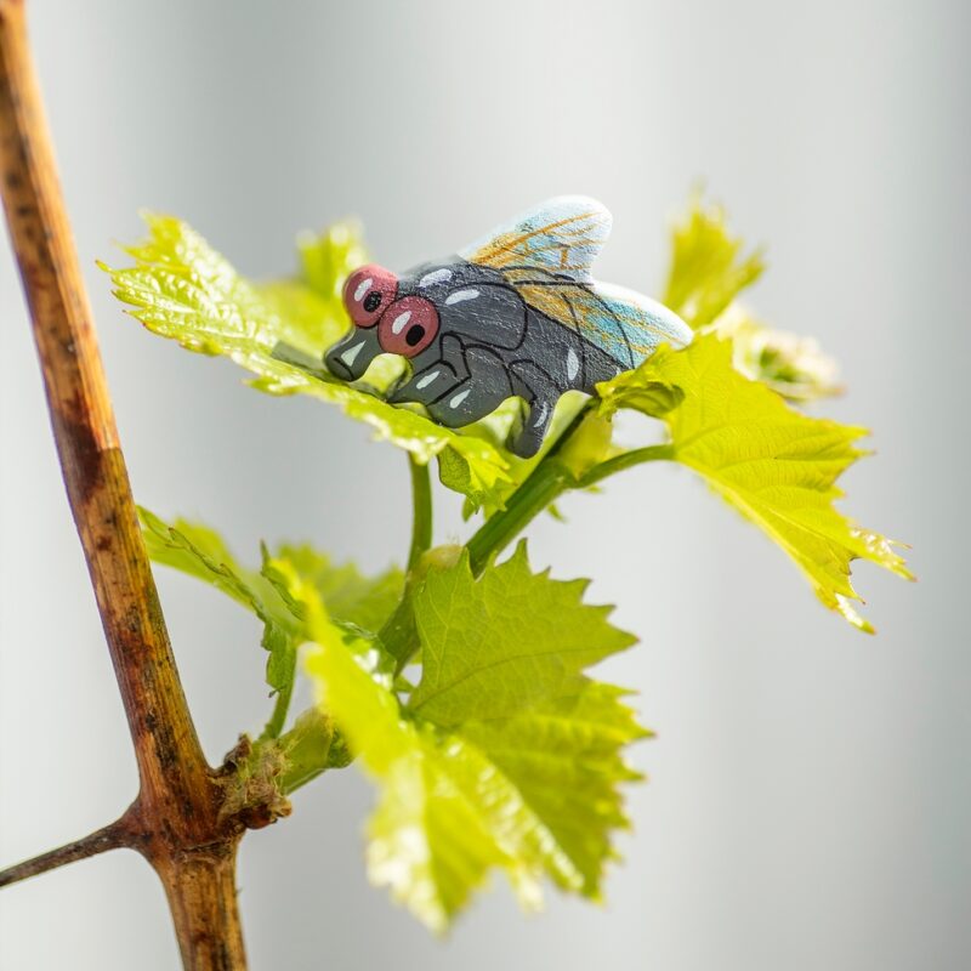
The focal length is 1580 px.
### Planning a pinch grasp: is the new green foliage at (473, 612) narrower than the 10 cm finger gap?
Yes.

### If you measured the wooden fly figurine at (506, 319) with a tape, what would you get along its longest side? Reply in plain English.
I make the wooden fly figurine at (506, 319) about 2.8 cm.

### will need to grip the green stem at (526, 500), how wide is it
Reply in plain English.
roughly 0.3 cm

